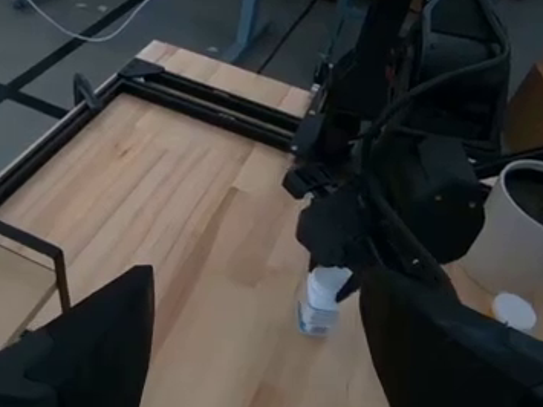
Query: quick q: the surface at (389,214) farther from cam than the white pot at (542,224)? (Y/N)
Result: N
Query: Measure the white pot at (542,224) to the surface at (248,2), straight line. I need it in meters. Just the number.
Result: 2.065
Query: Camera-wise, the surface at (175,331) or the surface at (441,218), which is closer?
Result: surface at (441,218)
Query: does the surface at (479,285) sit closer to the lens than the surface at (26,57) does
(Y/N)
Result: Y
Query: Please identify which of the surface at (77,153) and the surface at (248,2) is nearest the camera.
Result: surface at (77,153)
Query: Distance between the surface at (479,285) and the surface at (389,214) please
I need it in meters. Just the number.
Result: 0.384
